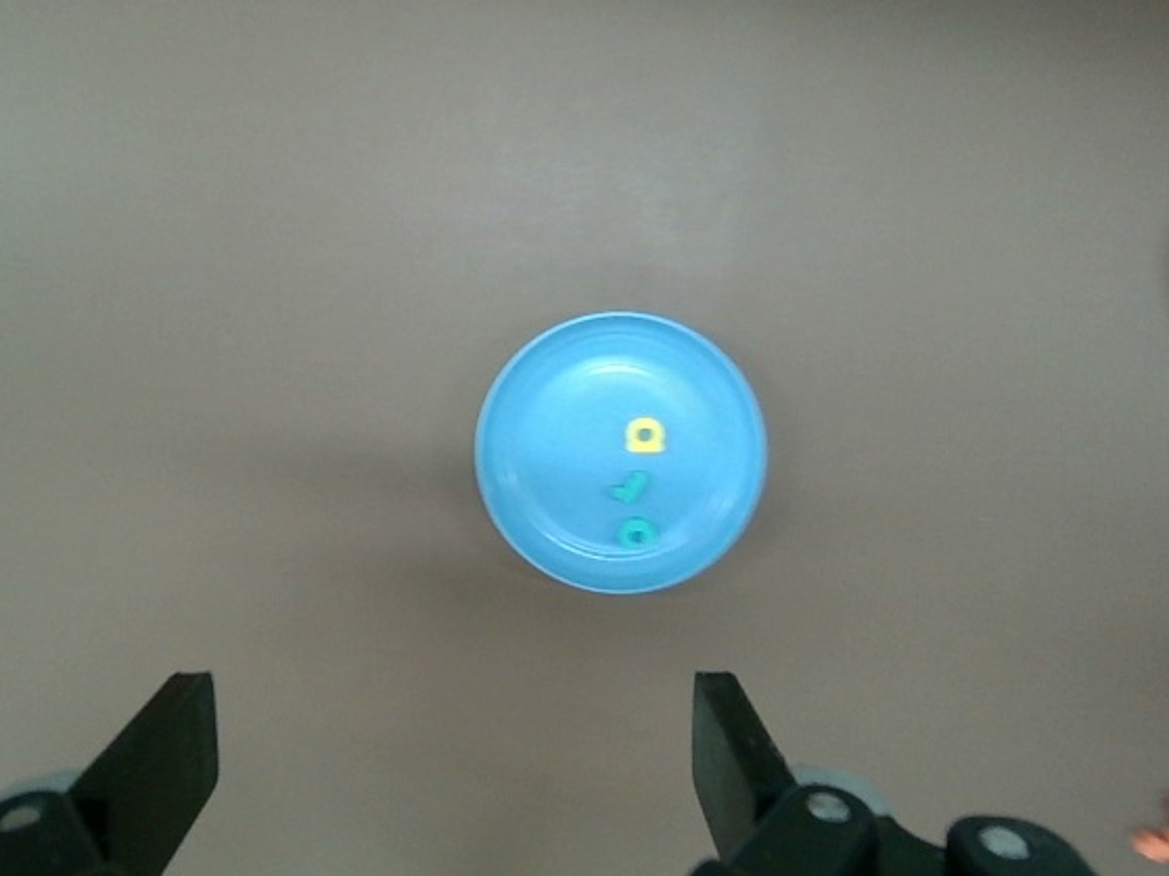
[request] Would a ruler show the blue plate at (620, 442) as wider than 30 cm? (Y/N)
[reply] N.
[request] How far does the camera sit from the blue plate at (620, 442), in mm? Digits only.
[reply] 579
